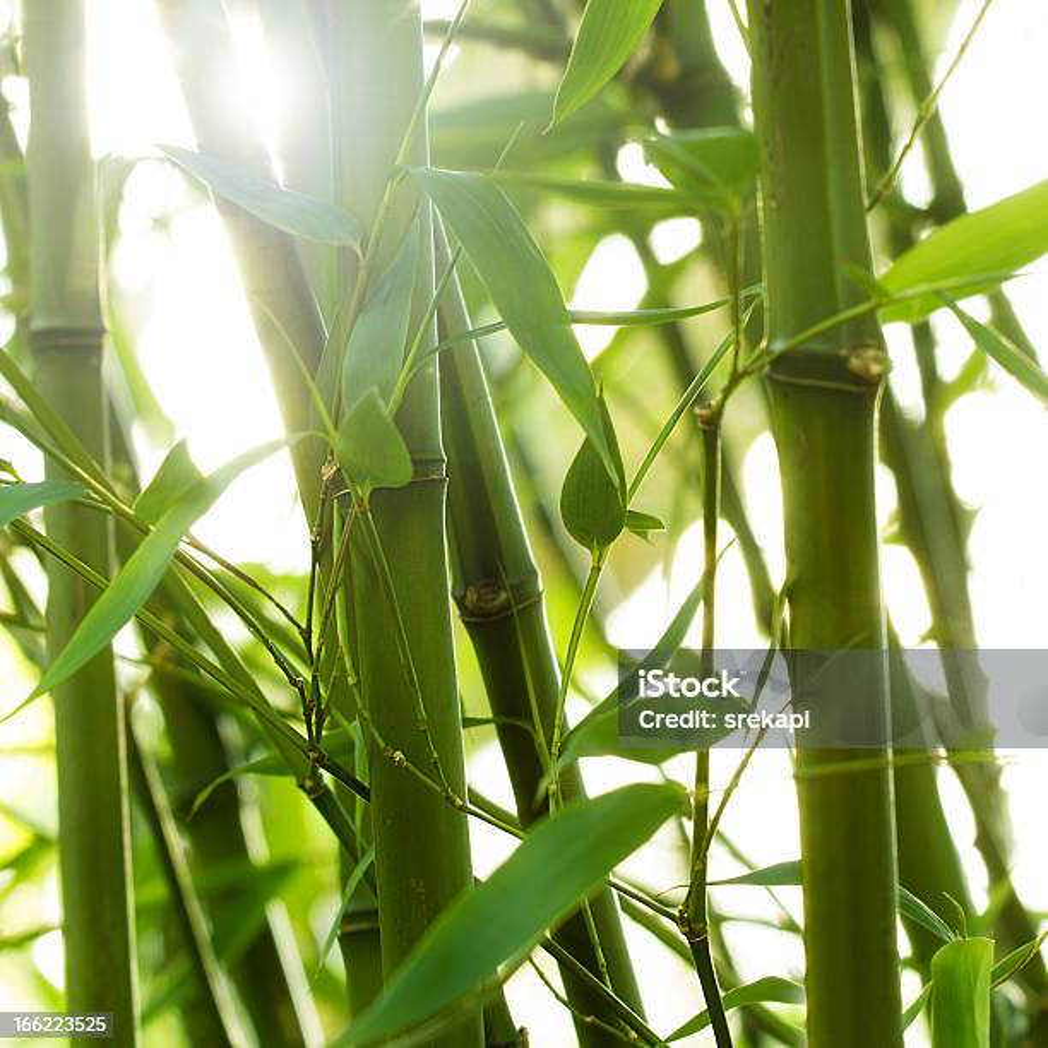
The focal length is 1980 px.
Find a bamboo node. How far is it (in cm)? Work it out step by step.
Pixel: (497, 598)
Endpoints: (458, 605), (541, 588)
Span in pixels = √((541 - 458)² + (605 - 588)²) = 85 px
Real span ≈ 4.5 cm
Depth = focal length × real span / span in pixels = 1980 × 4.5 / 85 = 104.8 cm
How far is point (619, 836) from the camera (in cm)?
73.2
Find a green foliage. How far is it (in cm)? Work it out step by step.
Pixel: (519, 290)
Endpoints: (451, 173), (615, 475)
Span in pixels = √((615 - 451)² + (475 - 173)²) = 344 px
Real span ≈ 13.4 cm
Depth = focal length × real span / span in pixels = 1980 × 13.4 / 344 = 77.1 cm
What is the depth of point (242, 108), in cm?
104.6
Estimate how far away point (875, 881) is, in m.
0.785
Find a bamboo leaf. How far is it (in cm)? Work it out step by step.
Pixel: (514, 905)
Endpoints: (336, 1042), (665, 785)
Span in pixels = √((665 - 336)² + (1042 - 785)²) = 417 px
Real span ≈ 14.6 cm
Depth = focal length × real span / span in pixels = 1980 × 14.6 / 417 = 69.3 cm
